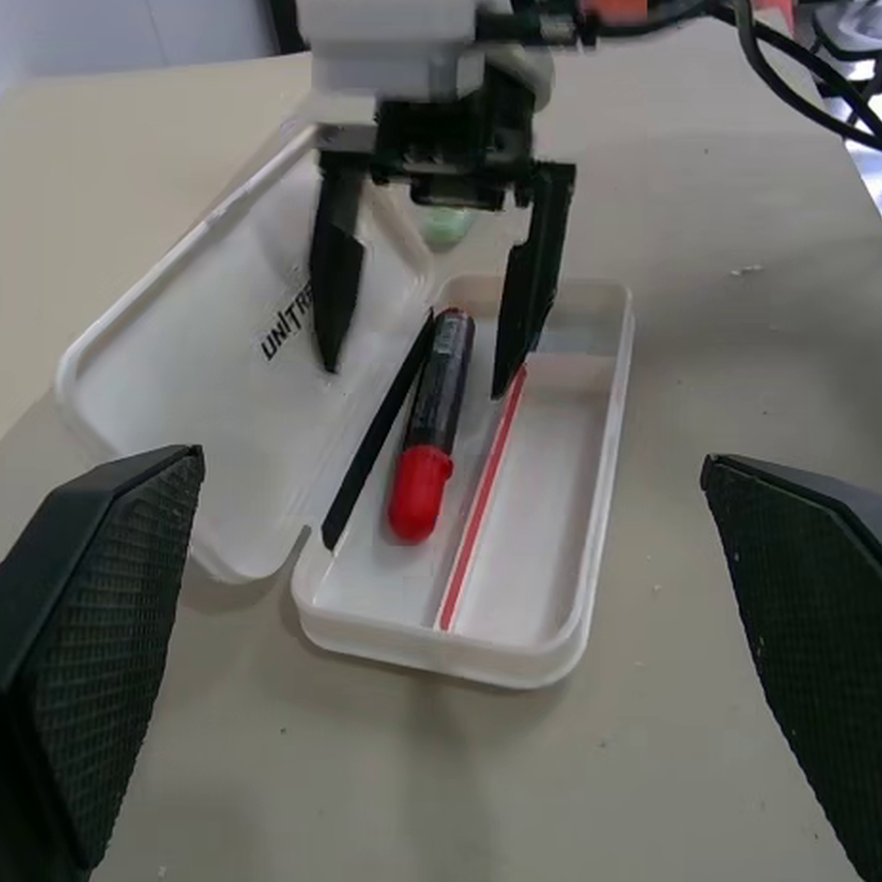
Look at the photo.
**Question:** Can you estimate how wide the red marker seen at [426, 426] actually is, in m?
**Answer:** About 0.016 m.

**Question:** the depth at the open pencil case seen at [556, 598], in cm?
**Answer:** About 22.2 cm.

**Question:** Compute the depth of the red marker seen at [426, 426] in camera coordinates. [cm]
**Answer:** About 26.5 cm.

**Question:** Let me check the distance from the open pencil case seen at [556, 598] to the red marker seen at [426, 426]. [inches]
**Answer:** About 3.0 in.

